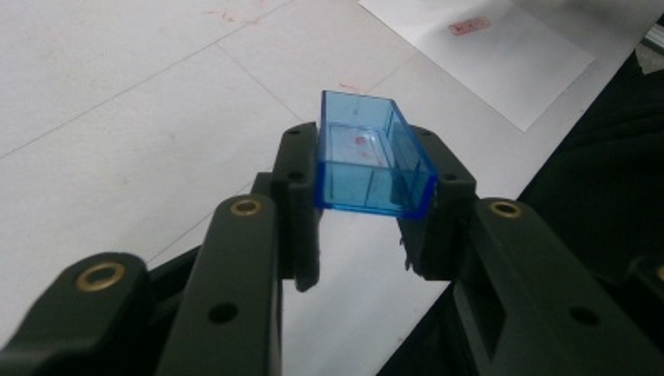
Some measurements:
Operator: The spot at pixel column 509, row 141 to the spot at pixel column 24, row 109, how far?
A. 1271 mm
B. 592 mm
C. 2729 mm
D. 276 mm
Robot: D.
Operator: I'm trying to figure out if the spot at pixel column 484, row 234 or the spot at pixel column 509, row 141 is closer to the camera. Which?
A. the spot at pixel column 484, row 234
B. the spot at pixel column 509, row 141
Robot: A.
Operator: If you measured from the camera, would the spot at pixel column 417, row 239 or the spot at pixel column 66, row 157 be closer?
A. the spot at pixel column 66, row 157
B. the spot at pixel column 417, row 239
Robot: B.
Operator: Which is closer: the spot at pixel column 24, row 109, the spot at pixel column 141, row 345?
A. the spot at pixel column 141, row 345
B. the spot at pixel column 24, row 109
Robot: A.
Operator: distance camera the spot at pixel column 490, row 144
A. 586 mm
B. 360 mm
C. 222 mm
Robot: C.
